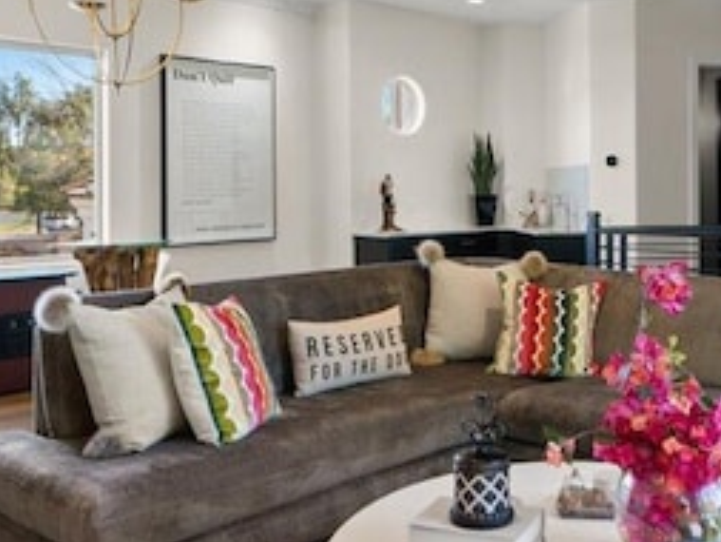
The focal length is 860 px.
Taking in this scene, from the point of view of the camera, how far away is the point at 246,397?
2.97m

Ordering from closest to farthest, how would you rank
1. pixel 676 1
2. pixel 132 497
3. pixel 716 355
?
pixel 132 497
pixel 716 355
pixel 676 1

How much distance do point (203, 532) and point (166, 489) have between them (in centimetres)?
18

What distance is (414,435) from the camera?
3159 mm

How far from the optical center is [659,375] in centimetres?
179

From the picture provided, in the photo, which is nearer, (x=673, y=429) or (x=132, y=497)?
(x=673, y=429)

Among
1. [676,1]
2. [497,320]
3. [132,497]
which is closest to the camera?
[132,497]

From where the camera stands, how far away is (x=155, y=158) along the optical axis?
6493mm

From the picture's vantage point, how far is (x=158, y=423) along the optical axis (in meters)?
2.89

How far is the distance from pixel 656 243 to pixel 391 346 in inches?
142

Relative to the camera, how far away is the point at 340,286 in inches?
151

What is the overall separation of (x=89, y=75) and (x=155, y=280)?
301 centimetres

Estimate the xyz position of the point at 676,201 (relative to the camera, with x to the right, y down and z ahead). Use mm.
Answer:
(2552, -552, 6577)

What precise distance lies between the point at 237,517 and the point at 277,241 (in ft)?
14.8

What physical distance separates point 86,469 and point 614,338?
2062mm

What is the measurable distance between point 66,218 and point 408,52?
2852 millimetres

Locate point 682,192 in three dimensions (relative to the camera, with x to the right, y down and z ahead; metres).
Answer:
(2.62, -0.63, 6.61)

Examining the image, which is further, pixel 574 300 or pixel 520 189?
pixel 520 189

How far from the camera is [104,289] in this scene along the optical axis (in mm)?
3925

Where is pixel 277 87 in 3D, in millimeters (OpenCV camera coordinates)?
(-615, -1478, 6972)

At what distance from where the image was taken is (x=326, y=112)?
713cm

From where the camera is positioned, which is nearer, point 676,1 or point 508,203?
point 676,1

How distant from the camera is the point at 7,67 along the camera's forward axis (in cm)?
609
